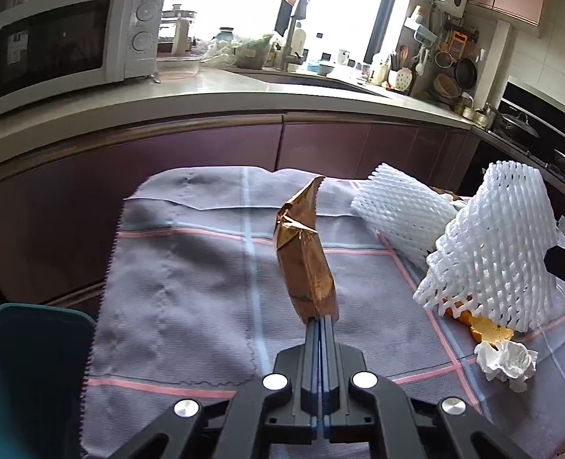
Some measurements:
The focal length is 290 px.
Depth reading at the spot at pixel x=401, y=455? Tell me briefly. It's 4.2 cm away.
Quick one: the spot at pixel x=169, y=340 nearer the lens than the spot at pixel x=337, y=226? yes
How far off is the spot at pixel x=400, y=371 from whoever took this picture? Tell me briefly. I'd say 18.5 cm.
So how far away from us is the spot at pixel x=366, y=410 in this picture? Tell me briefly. I'd estimate 6.3 cm.
